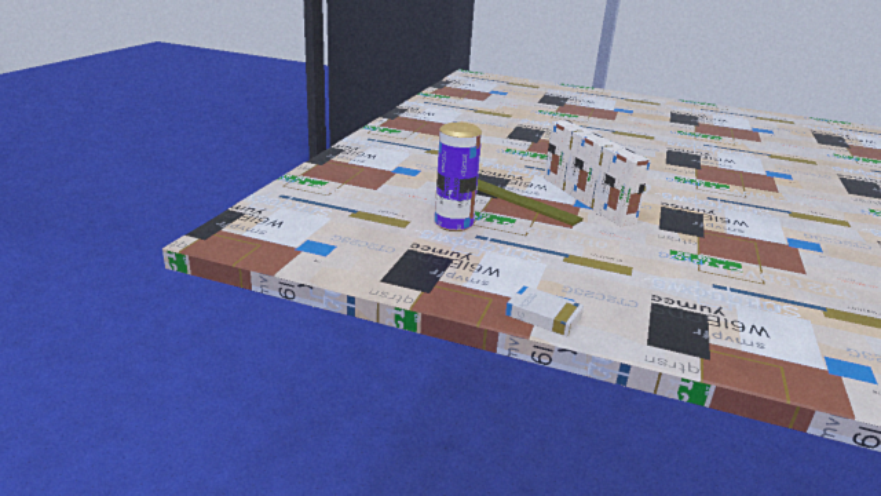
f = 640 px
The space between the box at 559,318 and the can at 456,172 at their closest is 16.4 cm.
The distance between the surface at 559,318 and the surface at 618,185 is 30.6 cm.
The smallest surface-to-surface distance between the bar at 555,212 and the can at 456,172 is 9.3 cm.
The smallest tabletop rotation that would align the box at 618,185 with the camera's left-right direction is 64 deg.
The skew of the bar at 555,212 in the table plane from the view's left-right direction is 41 deg.
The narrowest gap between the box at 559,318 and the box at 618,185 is 25.0 cm.
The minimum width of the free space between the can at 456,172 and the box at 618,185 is 19.0 cm.
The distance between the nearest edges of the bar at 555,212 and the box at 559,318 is 21.2 cm.
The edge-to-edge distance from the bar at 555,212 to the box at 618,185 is 3.9 cm.
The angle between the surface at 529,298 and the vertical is 90 deg.
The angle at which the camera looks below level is 28 deg.
